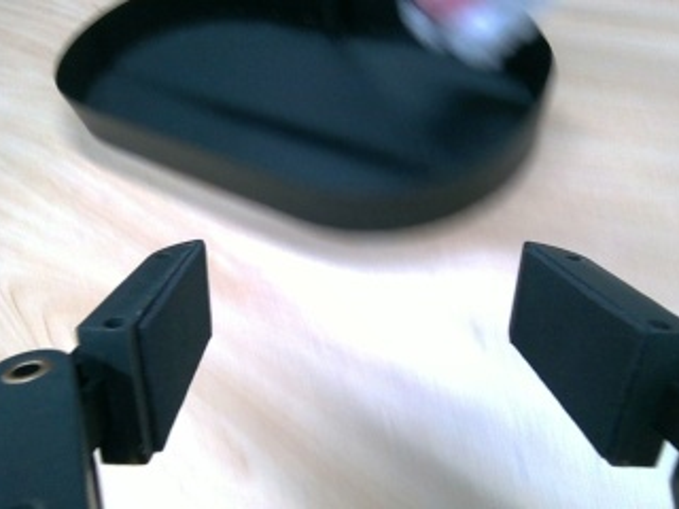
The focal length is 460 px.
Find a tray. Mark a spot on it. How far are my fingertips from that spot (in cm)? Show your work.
Where the fingertips would meet: pixel (360, 281), depth ≈ 11.2 cm
Tray: pixel (353, 196), depth ≈ 17.7 cm
Forward = object depth - fingertip depth = 17.7 - 11.2 = 6.5 cm
Right of the fingertips ≈ 0.2 cm
Down from the fingertips ≈ -2.9 cm
Distance = √(forward² + right² + down²) = √(6.5² + 0.2² + (-2.9)²) = 7.1 cm
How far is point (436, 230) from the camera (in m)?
0.20
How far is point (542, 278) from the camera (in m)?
0.09
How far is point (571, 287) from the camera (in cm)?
8.3
